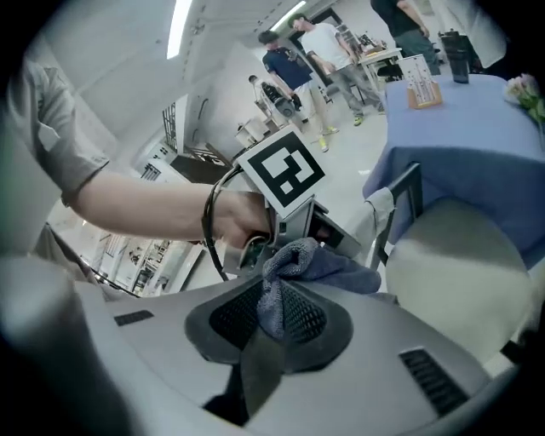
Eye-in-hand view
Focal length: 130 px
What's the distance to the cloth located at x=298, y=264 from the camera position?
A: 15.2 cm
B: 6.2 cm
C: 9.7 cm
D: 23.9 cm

C

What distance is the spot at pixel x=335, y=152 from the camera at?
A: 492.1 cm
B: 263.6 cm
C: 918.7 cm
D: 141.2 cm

D

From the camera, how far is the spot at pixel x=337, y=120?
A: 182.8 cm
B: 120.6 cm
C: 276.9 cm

A

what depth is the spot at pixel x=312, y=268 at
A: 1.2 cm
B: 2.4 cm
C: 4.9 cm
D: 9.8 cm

D

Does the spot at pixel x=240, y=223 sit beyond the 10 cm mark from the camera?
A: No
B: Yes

B

